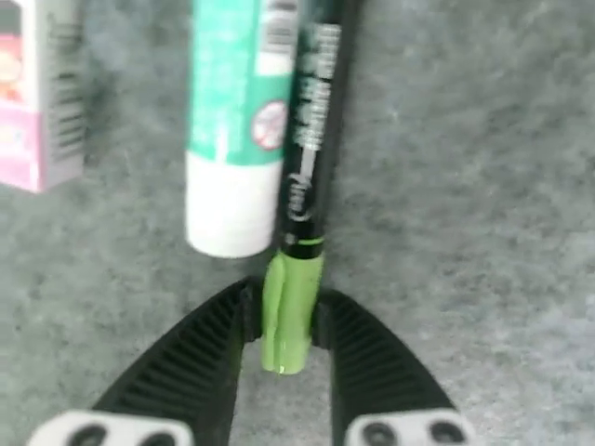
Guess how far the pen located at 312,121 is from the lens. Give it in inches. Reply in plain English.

The camera sees the pen located at 312,121 at a depth of 4 inches.

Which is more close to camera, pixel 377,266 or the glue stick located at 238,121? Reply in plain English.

Of pixel 377,266 and the glue stick located at 238,121, nearest the camera position is the glue stick located at 238,121.

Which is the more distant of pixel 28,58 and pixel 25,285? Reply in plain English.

Of pixel 28,58 and pixel 25,285, the one sitting further away is pixel 25,285.

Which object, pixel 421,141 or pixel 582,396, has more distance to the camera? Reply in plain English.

Between pixel 421,141 and pixel 582,396, the object deeper in the scene is pixel 582,396.

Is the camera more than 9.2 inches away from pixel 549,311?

no

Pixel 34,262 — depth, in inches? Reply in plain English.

The photo places pixel 34,262 at a depth of 5 inches.

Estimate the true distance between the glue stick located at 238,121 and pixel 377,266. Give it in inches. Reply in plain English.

The actual distance between the glue stick located at 238,121 and pixel 377,266 is close to 2 inches.

